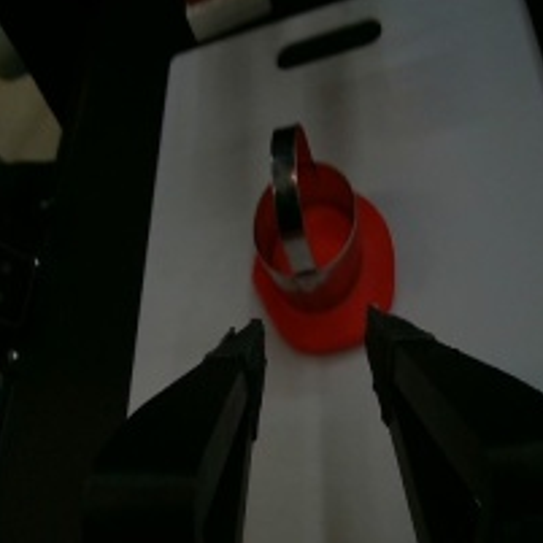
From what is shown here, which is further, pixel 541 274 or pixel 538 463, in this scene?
pixel 541 274

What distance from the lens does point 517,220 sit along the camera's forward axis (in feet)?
0.784

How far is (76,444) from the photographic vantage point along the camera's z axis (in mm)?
290

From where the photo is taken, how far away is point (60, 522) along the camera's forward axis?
0.273 meters

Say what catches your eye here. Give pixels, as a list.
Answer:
- cookie cutter (320,241)

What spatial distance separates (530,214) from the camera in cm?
23.8

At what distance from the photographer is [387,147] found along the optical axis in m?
0.285

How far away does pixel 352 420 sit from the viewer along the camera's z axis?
23.6 cm

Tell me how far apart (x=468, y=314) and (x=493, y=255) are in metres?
0.031

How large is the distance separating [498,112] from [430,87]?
0.154 ft

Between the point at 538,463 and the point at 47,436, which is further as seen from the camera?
the point at 47,436

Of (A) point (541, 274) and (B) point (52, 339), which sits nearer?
(A) point (541, 274)

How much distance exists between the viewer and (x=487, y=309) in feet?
0.747

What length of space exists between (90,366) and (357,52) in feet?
0.868

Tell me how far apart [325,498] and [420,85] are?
0.713 ft

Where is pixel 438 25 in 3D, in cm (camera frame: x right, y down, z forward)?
(12.5, -13.8, 31.1)

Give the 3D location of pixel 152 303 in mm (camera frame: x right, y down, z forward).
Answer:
(-84, 17, 305)

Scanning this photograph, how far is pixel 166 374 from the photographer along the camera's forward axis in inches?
11.10
